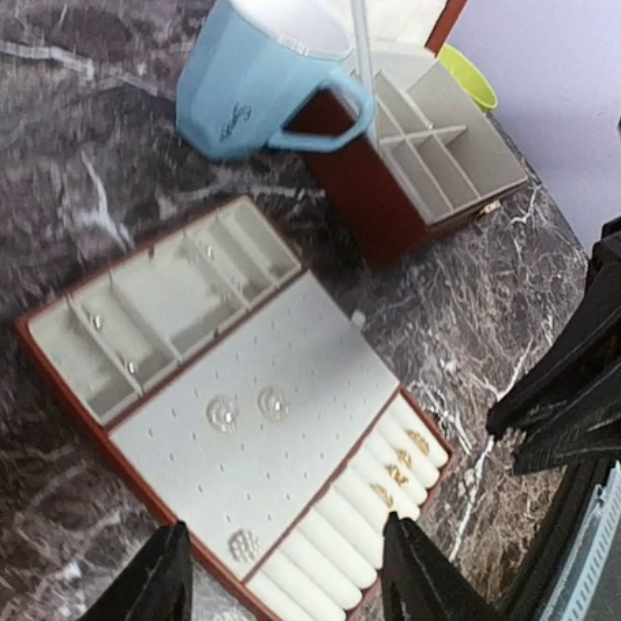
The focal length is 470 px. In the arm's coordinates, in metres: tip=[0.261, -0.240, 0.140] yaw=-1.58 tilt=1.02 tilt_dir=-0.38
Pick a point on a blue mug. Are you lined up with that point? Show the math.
Blue mug: pixel (275, 47)
Where the gripper would land, going straight down: (144, 532)
Error right in the picture ≈ 0.010 m
Error up in the picture ≈ 0.214 m
Picture right, in the arm's axes = (cos(yaw), sin(yaw)) = (cos(-1.58), sin(-1.58)) = (-0.009, -1.000)
Picture up, in the arm's axes = (-sin(yaw), cos(yaw)) = (1.000, -0.009)
Move = error right × picture right + error up × picture up = 0.010 × (-0.009, -1.000) + 0.214 × (1.000, -0.009) = (0.214, -0.012) m
Goal = tip + move = (0.261, -0.240) + (0.214, -0.012) = (0.475, -0.252) m
Distance to move = √(0.214² + (-0.012)²) = 0.214 m
Lined up (within 0.02 m)? 0.214 ≥ 0.02, so no
